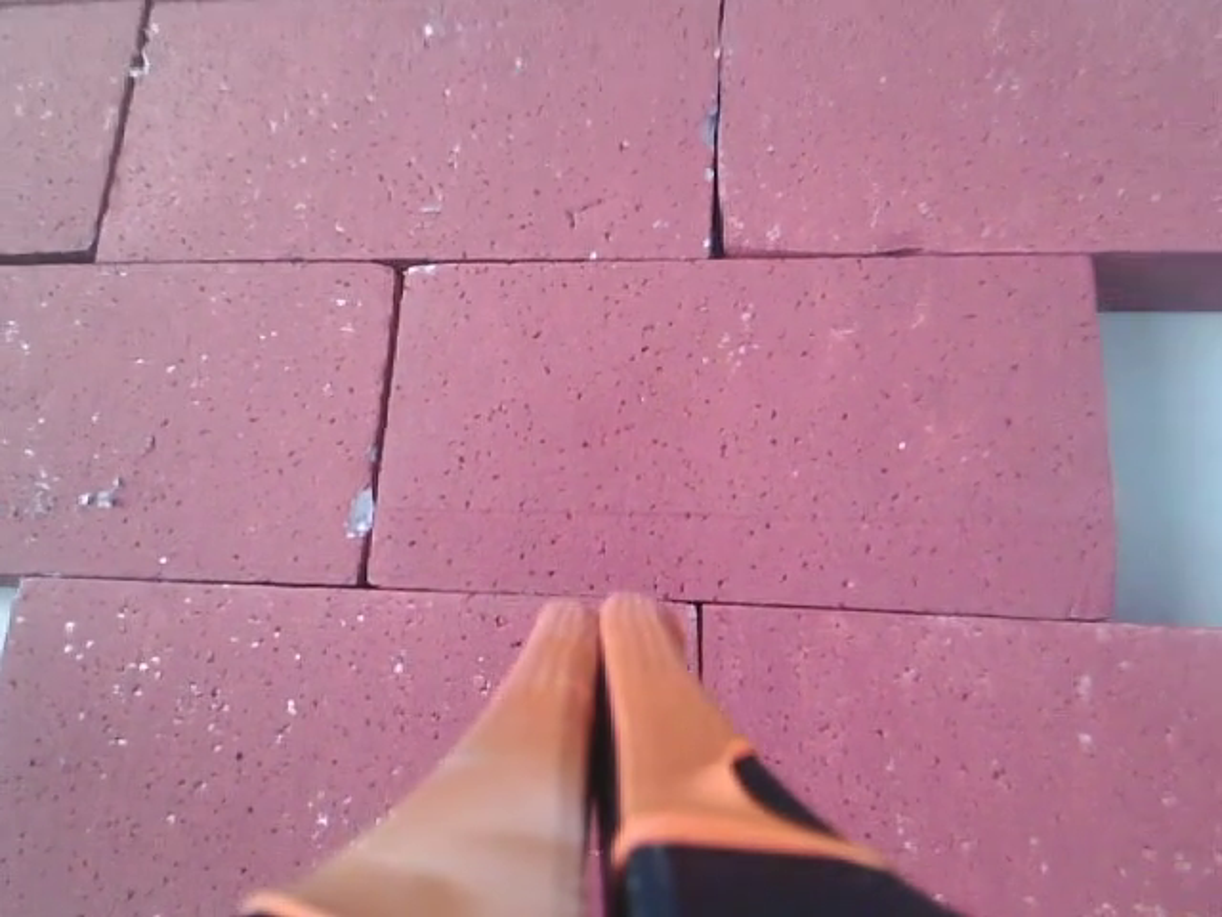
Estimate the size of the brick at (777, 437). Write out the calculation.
Actual size ~ 23.6 cm
Edge pixels: (388, 437), (1104, 437)
Size in pixels = 1104 - 388 = 716 px
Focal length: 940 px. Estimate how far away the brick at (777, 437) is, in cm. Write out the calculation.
Depth = focal length * actual size / size in pixels = 940 * 23.6 / 716 = 31.0 cm
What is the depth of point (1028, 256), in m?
0.318
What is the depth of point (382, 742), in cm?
30.1
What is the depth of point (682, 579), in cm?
30.4
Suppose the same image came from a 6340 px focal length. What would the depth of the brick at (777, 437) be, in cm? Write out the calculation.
Depth = focal length * actual size / size in pixels = 6340 * 23.6 / 716 = 209.0 cm
